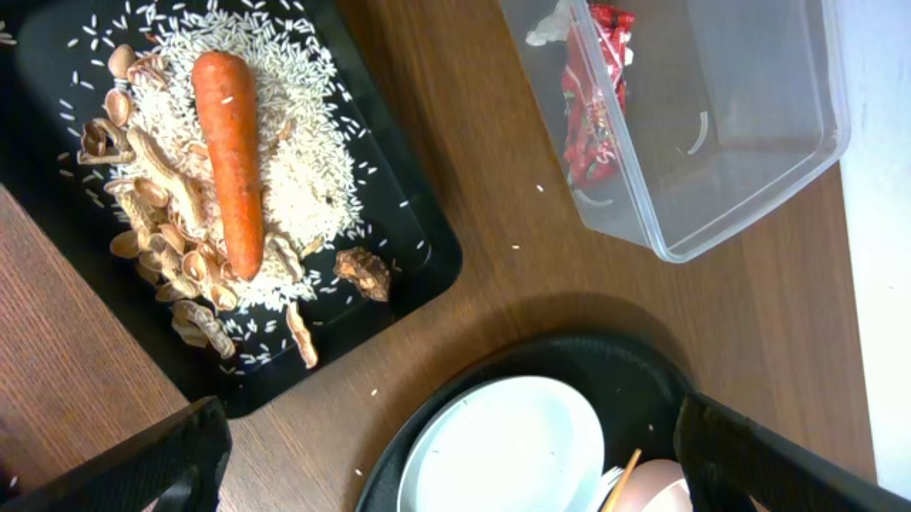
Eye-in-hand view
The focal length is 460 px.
up/down move to align with the carrot @ (x=222, y=77) (tool frame) (millimetres) = up: 50
fingertip approach offset of the carrot @ (x=222, y=77) (millimetres) = 196
the brown chunk @ (x=362, y=269) forward distance from tips along the gripper's pointing direction (millimetres) = 201
the carrot @ (x=222, y=77) lateral position vs fingertips (millimetres) = left: 127
lateral gap from the jaws to the brown chunk @ (x=362, y=269) (millimetres) = left: 62
